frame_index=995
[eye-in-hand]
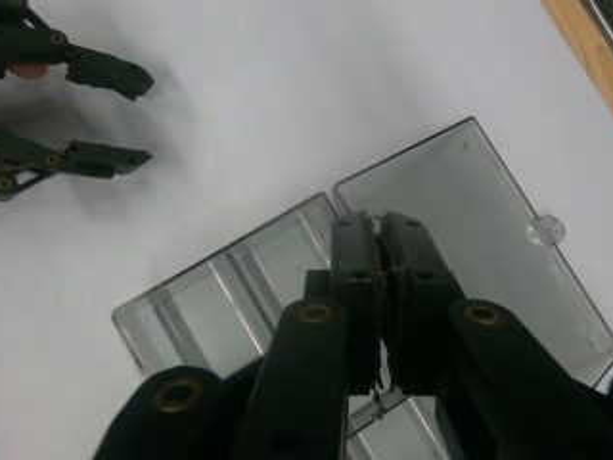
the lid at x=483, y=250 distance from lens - 27 centimeters.
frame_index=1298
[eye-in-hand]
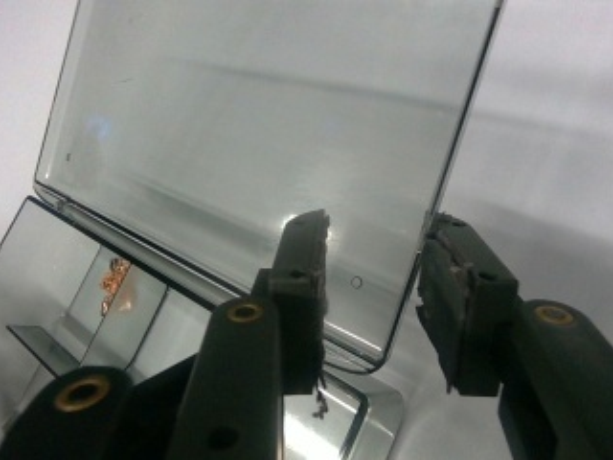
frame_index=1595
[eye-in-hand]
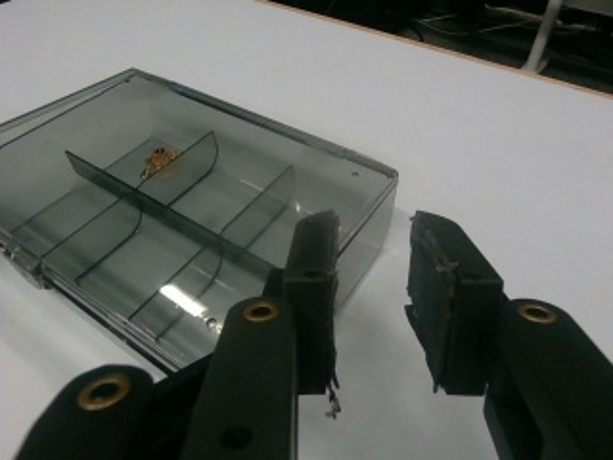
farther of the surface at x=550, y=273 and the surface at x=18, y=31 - The surface at x=18, y=31.
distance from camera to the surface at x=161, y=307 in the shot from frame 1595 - 20 centimeters.
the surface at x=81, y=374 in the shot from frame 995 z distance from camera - 25 centimeters.
